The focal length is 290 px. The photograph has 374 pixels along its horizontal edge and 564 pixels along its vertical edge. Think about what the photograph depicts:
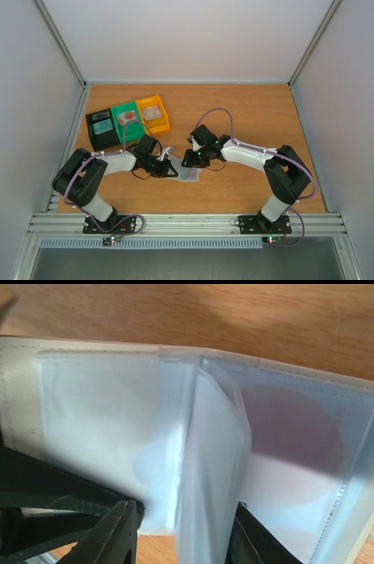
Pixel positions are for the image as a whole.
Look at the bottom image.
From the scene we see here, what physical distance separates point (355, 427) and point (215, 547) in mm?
69

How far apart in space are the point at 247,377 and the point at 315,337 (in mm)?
30

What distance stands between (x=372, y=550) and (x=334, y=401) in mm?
65

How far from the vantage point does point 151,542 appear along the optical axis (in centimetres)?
19.5

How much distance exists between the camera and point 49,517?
137 millimetres

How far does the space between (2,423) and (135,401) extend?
51mm

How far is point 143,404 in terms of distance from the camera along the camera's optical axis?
0.112 m

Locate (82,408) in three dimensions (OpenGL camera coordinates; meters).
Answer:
(-0.040, 0.006, -0.109)

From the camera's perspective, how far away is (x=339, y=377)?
0.359 ft

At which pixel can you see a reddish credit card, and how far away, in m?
(289, 432), 0.120 m

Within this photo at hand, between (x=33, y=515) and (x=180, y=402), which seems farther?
(x=33, y=515)

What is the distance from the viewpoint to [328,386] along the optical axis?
0.110 meters

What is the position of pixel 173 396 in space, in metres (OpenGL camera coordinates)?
(-0.005, 0.011, -0.113)

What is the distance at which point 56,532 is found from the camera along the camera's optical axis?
0.436ft

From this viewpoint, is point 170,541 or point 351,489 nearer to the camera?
point 351,489

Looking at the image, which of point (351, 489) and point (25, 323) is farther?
point (25, 323)

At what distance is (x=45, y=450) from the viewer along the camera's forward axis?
0.115 meters

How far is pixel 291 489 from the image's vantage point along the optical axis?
127 mm
